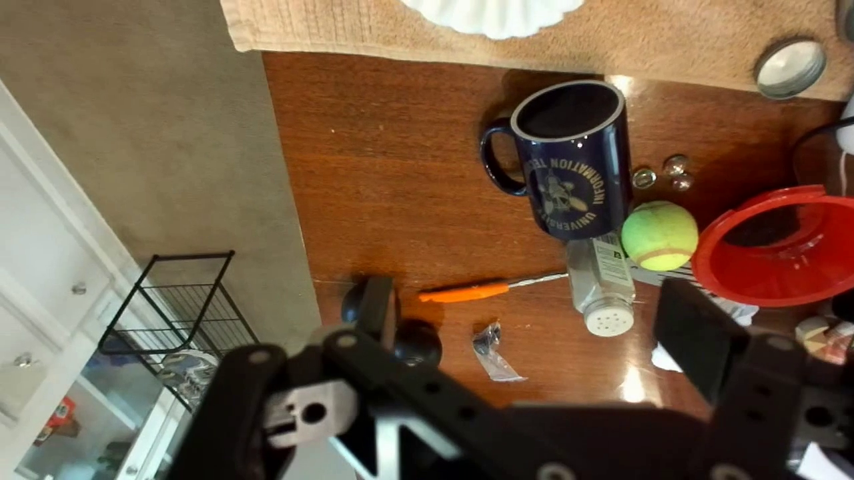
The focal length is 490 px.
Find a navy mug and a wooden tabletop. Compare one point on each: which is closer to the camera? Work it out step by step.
Navy mug: at (579, 175), depth ~ 34.6 cm
Wooden tabletop: at (406, 181), depth ~ 46.0 cm
Comparison: 34.6 < 46.0
Closer to the camera: navy mug
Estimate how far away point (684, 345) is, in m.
0.141
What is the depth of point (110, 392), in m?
1.747
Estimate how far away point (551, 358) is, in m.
0.649
